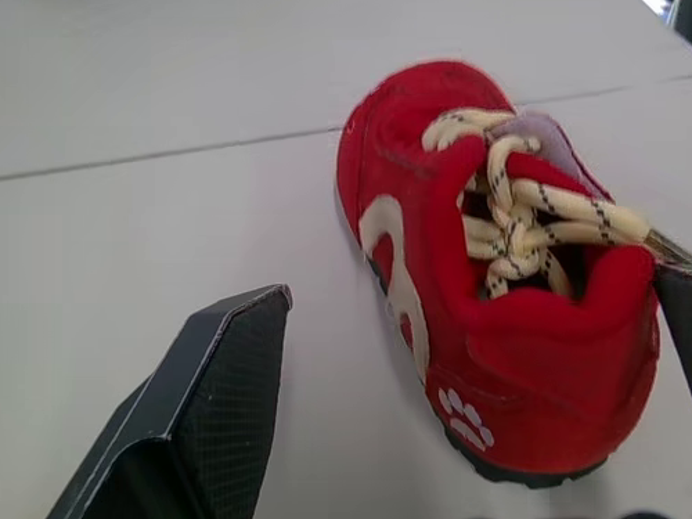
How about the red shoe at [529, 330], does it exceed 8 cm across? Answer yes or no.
no
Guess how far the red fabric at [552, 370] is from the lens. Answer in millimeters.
95
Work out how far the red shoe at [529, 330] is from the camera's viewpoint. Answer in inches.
3.6
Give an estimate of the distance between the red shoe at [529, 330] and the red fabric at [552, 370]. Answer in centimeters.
1.0
